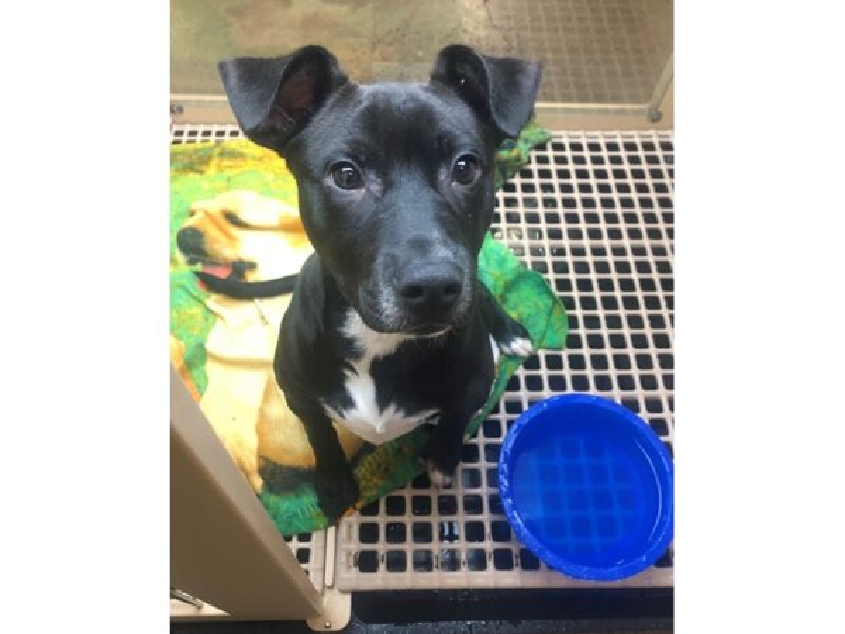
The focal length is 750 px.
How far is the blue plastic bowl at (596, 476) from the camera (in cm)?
65.1
